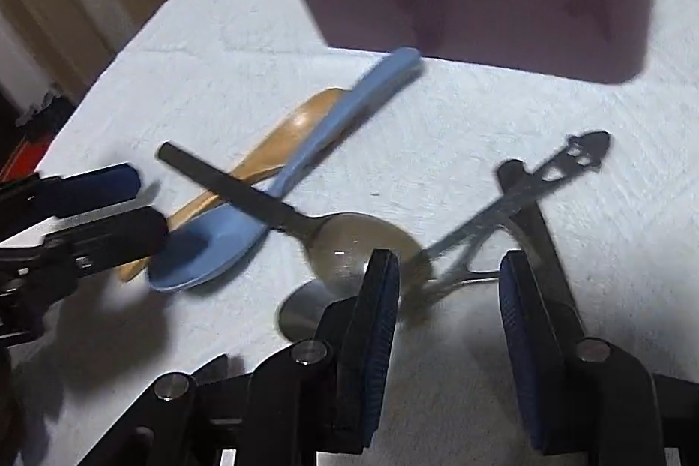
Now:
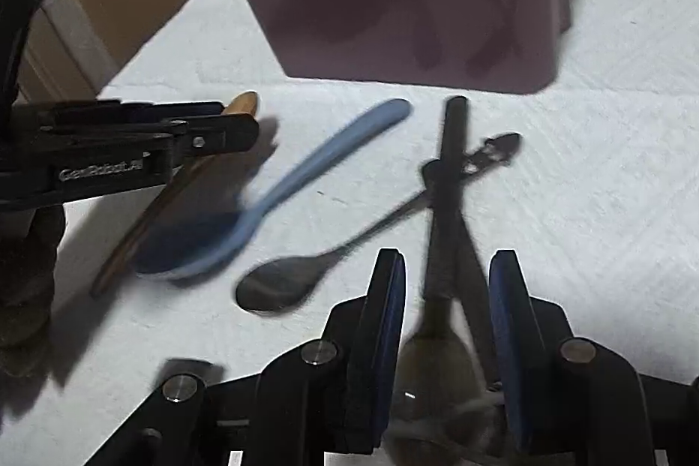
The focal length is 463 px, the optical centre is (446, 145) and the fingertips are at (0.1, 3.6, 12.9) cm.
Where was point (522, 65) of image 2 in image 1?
[608, 50]
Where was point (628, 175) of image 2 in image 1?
out of view
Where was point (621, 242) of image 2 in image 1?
out of view
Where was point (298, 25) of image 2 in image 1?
out of view
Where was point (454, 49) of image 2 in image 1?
[532, 26]
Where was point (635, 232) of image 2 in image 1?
out of view
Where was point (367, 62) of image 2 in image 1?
[423, 34]
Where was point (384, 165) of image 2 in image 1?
[451, 164]
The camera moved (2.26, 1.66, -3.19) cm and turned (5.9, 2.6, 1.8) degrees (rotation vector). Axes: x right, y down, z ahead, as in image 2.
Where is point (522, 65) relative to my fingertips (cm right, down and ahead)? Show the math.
Match in image 1: (608, 50)
Lens distortion: too large to triangulate
Depth ≈ 21.3 cm
Right of the camera = (x - centre x) * depth / focal length = (522 - 446) * 21.3 / 463 = 3.5 cm
Down from the camera = (y - centre y) * depth / focal length = (65 - 145) * 21.3 / 463 = -3.7 cm
From the fingertips = (right, down, depth) - fingertips = (3.5, -3.7, 21.3) - (0.1, 3.6, 12.9) = (3.4, -7.3, 8.4) cm
Is that point where the fingertips would close? no
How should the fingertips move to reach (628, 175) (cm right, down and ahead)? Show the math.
Match in image 1: out of view, so can't triangulate
Depth ≈ 17.7 cm
Right of the camera ≈ 7.4 cm
Down from the camera ≈ 1.2 cm
From the fingertips = (right, down, depth) - fingertips = (7.4, 1.2, 17.7) - (0.1, 3.6, 12.9) = (7.3, -2.4, 4.8) cm
Is that point where the fingertips would close? no
